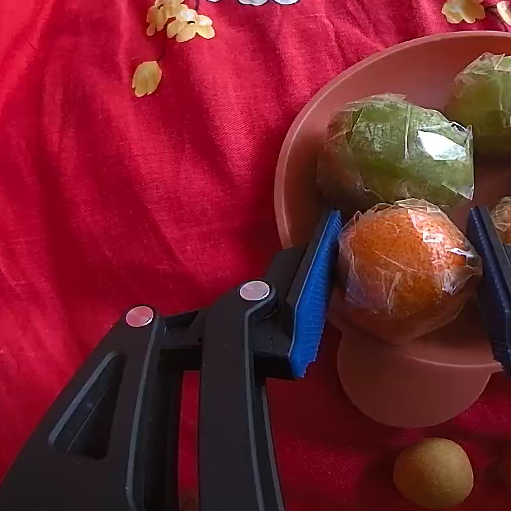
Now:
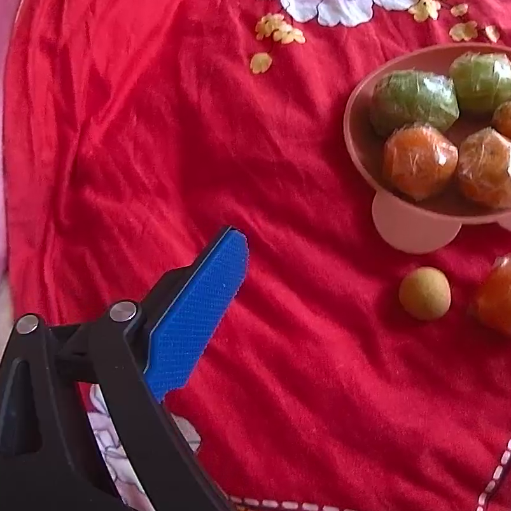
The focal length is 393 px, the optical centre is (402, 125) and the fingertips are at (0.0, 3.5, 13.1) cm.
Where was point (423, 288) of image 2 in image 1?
[433, 473]
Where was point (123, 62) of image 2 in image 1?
out of view
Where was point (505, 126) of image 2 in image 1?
out of view
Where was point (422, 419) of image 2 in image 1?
out of view
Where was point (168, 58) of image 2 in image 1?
[36, 74]
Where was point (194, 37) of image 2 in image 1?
[68, 37]
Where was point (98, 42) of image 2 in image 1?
out of view
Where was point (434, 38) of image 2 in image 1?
[421, 21]
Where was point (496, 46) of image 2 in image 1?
out of view
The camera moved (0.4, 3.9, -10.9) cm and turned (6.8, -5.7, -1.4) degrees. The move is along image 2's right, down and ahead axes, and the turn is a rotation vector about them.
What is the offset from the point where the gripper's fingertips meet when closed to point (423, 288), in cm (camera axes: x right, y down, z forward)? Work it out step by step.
In image 1: (433, 473)
Lens distortion: too large to triangulate
Depth by eye ~ 17.7 cm
Right of the camera ~ 1.0 cm
Down from the camera ~ 7.9 cm
Offset = (right, down, depth) - fingertips = (1.0, 7.9, 17.7) - (0.0, 3.5, 13.1) = (1.0, 4.4, 4.6) cm
Between the fingers? no
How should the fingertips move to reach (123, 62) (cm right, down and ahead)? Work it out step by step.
In image 1: out of view, so can't triangulate
Depth by eye ~ 24.4 cm
Right of the camera ~ -21.5 cm
Down from the camera ~ -4.8 cm
Offset = (right, down, depth) - fingertips = (-21.5, -4.8, 24.4) - (0.0, 3.5, 13.1) = (-21.5, -8.3, 11.3) cm
Between the fingers? no
